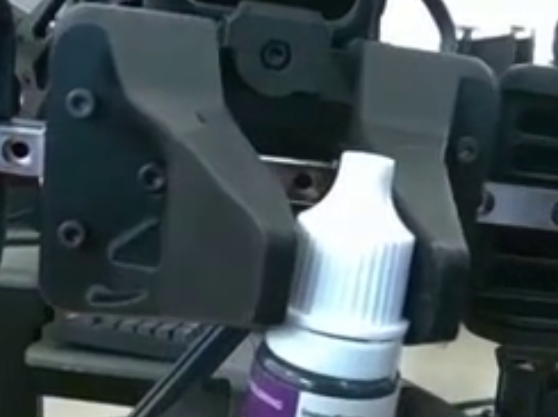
If the gripper ignored the item closer to the image's bottom edge, which of the small bottle @ (324,365) or the white cap @ (356,240) would it pick? Answer: the white cap
If this photo were turned upside down, which would then appear higher in it: the white cap @ (356,240) or the small bottle @ (324,365)? Answer: the small bottle
